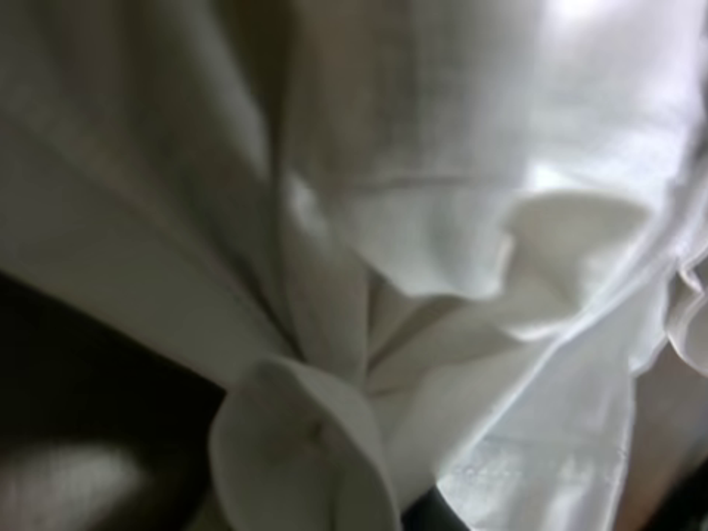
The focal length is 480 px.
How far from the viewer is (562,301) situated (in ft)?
0.56

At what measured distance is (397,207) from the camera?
11.0 cm

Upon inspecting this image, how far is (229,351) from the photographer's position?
95 mm

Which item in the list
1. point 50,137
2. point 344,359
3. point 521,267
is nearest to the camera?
point 50,137

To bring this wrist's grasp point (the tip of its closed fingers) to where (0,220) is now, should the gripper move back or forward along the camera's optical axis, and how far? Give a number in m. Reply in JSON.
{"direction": "back", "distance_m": 0.026}

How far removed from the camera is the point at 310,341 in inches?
4.14

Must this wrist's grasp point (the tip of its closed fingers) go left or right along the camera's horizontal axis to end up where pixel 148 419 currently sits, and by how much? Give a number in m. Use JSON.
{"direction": "left", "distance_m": 0.037}

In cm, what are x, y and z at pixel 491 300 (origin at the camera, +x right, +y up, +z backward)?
(4.1, -1.0, -14.2)

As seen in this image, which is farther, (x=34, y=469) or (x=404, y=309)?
(x=404, y=309)

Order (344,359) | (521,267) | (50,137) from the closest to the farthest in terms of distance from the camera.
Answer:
(50,137) → (344,359) → (521,267)

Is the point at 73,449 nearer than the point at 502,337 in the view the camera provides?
Yes

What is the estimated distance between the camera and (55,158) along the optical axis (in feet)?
0.24

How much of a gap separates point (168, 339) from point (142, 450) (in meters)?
0.02

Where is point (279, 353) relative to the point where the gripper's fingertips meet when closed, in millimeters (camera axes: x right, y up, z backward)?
(-14, 15, -7)

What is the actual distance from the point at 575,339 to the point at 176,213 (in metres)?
0.16

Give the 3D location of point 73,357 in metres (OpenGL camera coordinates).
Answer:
(-0.046, -0.015, -0.078)

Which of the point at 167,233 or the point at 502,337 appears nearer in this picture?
the point at 167,233

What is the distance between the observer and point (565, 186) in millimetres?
149

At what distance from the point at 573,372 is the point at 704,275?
84mm

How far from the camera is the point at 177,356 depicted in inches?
3.52

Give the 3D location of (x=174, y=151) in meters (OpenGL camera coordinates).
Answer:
(-0.030, 0.019, -0.081)

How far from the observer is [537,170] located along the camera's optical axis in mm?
138

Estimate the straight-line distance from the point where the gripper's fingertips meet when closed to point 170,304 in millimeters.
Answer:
42

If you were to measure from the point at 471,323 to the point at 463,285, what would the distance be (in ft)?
0.06

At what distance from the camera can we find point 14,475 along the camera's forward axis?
7.7 centimetres

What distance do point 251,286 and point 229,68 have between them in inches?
1.59

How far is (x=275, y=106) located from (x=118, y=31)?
0.03 metres
